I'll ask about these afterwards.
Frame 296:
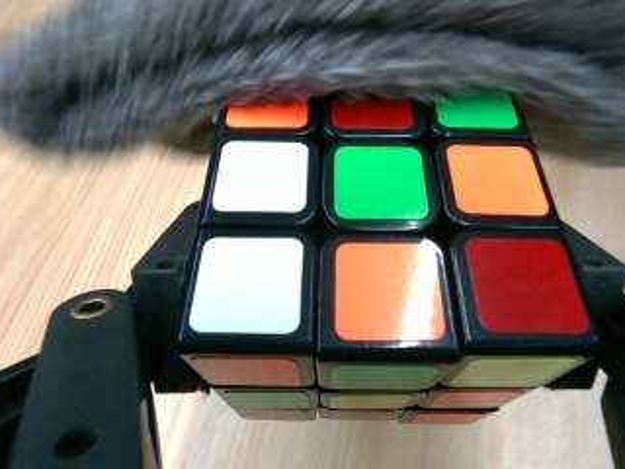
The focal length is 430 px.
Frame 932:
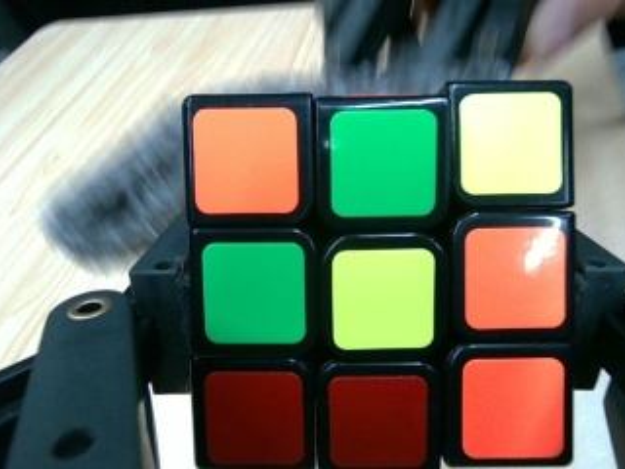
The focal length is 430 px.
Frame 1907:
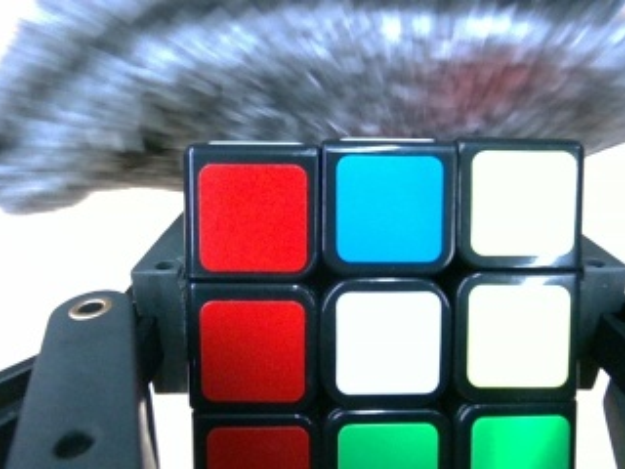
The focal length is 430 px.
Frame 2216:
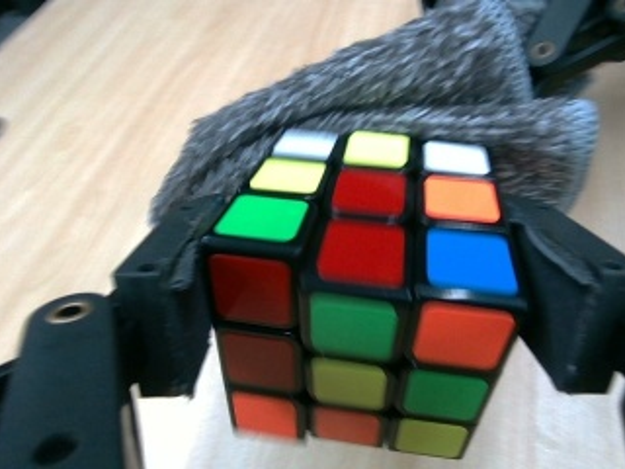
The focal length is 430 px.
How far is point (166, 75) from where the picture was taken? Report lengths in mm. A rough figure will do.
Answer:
362 millimetres
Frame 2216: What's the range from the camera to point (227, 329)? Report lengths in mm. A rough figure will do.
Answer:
86 millimetres
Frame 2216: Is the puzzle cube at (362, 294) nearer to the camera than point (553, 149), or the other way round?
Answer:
the puzzle cube at (362, 294)
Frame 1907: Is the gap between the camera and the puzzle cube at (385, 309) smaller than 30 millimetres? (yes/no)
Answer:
no
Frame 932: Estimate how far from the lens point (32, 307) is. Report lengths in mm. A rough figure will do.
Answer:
259 millimetres
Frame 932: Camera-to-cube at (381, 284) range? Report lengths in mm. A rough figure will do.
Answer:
67 millimetres
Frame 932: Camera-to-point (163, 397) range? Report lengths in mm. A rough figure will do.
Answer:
208 millimetres
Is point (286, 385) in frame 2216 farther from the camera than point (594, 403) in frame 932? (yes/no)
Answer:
no
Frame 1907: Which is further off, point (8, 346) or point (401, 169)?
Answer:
point (8, 346)
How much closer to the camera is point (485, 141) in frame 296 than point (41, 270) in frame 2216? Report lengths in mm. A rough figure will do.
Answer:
183 millimetres
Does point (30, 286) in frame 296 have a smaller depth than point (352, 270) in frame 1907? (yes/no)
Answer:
no
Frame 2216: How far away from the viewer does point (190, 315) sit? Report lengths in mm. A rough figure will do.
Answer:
76 millimetres
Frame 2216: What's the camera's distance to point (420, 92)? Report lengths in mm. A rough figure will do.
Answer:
119 millimetres
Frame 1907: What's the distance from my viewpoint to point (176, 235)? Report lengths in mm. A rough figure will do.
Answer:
86 millimetres
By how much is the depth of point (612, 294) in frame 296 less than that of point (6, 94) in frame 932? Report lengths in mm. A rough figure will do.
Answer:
363 millimetres
